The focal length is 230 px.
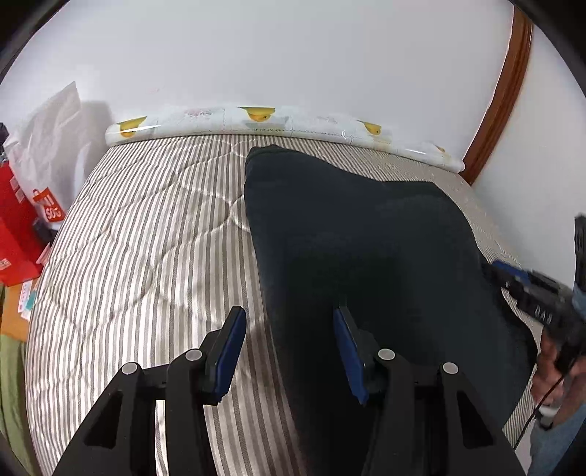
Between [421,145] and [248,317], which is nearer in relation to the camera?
[248,317]

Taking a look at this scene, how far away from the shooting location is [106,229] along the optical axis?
0.635ft

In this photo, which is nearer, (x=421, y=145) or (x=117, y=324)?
(x=117, y=324)

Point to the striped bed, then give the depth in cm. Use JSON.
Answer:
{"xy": [146, 237], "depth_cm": 19.7}

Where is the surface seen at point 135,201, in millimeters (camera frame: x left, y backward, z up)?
(189, -224, 64)

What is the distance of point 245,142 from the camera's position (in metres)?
0.341

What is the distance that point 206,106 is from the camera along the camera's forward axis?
33.6cm

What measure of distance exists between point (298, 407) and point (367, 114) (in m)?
0.533

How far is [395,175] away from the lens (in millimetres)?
368

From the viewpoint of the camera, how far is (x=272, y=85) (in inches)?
13.31

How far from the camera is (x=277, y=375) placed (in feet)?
0.474

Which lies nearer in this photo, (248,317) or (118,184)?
(248,317)

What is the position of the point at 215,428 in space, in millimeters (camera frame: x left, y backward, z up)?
(50, -112, -118)

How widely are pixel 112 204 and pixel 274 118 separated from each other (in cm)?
30.0

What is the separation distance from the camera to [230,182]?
267 millimetres

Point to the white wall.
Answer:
(293, 48)

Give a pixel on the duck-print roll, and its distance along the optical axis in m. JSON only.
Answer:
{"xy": [256, 119], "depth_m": 0.342}

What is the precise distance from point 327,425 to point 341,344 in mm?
53

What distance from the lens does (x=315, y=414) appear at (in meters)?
0.103

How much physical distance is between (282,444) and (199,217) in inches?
8.74
